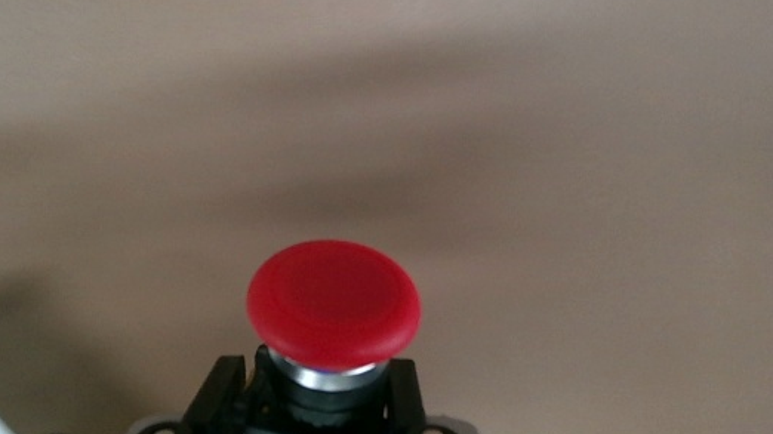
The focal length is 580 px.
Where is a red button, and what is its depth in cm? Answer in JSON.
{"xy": [330, 304], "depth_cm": 12.6}
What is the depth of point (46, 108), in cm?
42.5
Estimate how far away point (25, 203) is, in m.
0.450
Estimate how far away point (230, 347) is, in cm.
47.2
